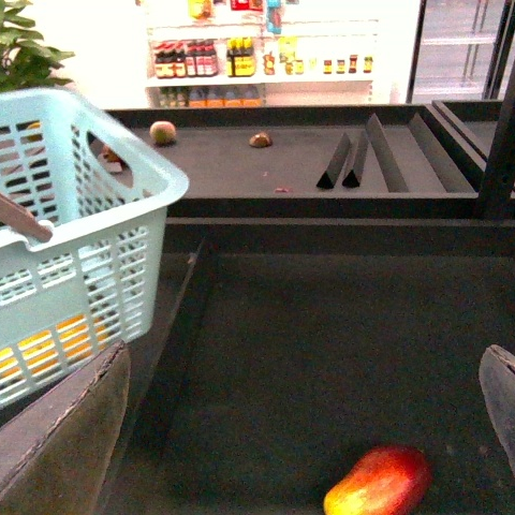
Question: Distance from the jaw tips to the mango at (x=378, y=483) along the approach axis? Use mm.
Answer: Still 177 millimeters.

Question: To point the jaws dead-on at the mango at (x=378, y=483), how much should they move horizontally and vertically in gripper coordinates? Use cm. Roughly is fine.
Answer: It's 10 centimeters right and 33 centimeters down.

